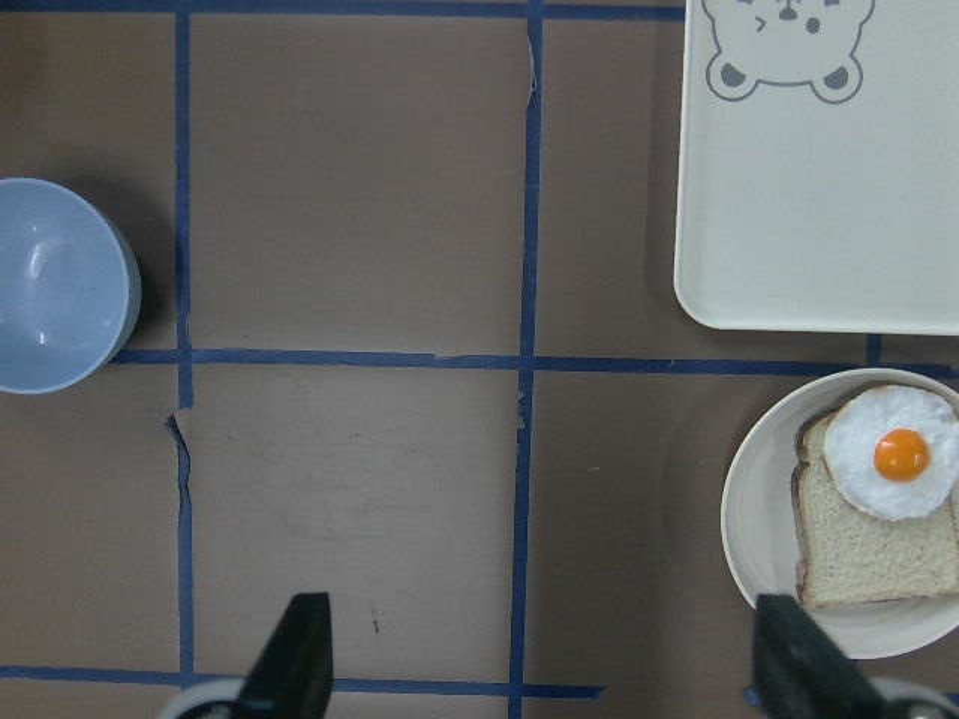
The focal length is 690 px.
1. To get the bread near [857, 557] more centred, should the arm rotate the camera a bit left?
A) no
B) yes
A
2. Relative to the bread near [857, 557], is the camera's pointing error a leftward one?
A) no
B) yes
B
